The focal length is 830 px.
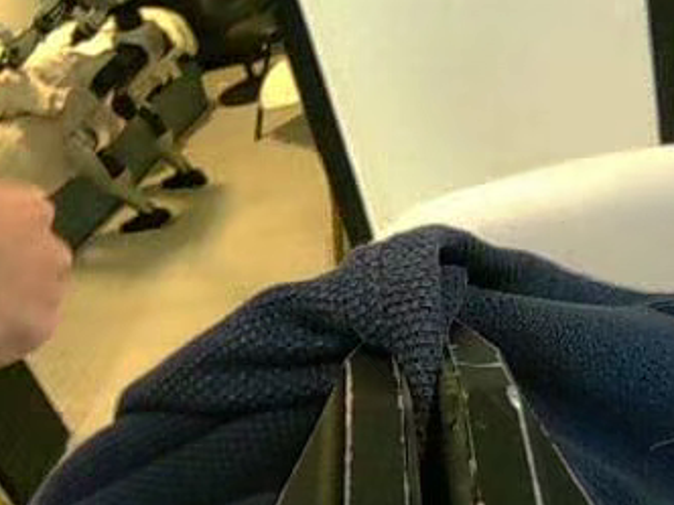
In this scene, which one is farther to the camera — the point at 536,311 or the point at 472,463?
the point at 536,311

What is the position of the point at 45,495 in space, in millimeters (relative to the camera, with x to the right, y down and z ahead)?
(-41, 34, 117)

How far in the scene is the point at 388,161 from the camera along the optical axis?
3.210 feet

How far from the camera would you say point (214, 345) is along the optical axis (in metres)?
0.11

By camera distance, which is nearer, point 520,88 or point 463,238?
point 463,238

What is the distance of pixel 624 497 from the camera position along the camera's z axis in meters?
0.10

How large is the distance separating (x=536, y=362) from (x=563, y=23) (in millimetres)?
807

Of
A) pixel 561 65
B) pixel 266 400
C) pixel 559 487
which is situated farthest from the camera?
pixel 561 65

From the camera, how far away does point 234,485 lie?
10.4cm

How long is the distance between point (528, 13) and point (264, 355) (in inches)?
32.05

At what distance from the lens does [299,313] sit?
0.11 meters

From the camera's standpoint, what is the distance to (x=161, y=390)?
113mm

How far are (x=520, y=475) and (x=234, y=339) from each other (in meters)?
0.05

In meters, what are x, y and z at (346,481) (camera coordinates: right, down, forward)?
(0.001, 0.021, 0.075)

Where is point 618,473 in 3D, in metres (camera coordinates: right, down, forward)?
(0.036, 0.028, 0.106)

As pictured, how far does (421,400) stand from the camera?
3.53 inches

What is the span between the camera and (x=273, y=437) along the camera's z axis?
105 millimetres

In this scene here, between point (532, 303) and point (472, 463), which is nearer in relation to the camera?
point (472, 463)

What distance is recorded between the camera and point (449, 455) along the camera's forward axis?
0.268 feet

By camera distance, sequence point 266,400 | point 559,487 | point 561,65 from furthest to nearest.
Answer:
point 561,65 → point 266,400 → point 559,487

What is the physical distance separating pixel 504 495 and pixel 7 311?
34.3 centimetres

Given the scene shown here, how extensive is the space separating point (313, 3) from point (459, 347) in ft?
2.79
